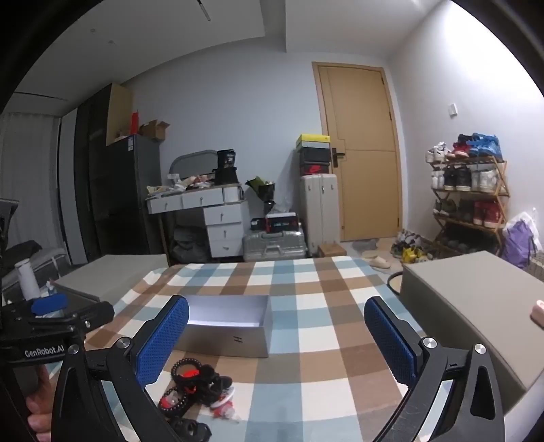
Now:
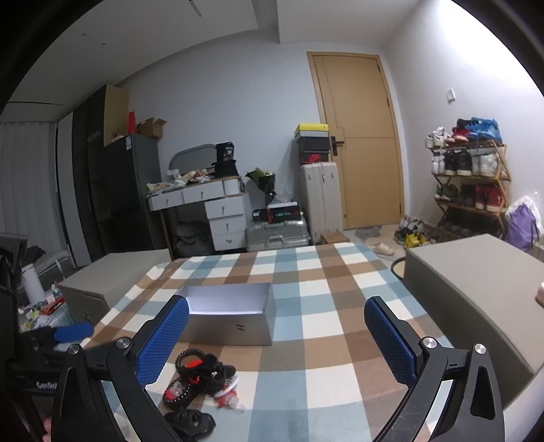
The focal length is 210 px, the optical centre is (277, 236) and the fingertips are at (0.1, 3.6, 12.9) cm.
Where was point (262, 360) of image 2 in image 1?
[258, 372]
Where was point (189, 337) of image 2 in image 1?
[185, 346]
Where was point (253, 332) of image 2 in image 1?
[250, 344]
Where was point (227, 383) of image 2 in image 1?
[224, 394]
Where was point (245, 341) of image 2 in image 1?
[242, 352]
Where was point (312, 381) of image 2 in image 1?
[308, 395]
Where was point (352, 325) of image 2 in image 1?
[348, 340]
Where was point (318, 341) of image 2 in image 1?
[314, 355]
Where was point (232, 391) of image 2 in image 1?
[228, 402]
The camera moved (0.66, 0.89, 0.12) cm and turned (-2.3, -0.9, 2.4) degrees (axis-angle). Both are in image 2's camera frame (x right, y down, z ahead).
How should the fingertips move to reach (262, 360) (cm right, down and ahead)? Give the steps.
In image 1: (258, 372)
Lens distortion: too large to triangulate
Depth by eye ≈ 26.7 cm
Right of the camera ≈ -2.2 cm
Down from the camera ≈ 18.0 cm
From the fingertips = (right, down, depth) - fingertips = (-2.2, 18.0, 26.7) - (0.1, 3.6, 12.9) = (-2.3, 14.4, 13.8) cm
Between the fingers? no
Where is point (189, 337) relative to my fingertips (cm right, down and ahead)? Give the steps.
In image 1: (185, 346)
Lens distortion: too large to triangulate
Depth by eye ≈ 30.3 cm
Right of the camera ≈ -14.9 cm
Down from the camera ≈ 17.1 cm
From the fingertips = (right, down, depth) - fingertips = (-14.9, 17.1, 30.3) - (0.1, 3.6, 12.9) = (-15.0, 13.5, 17.4) cm
Between the fingers? no
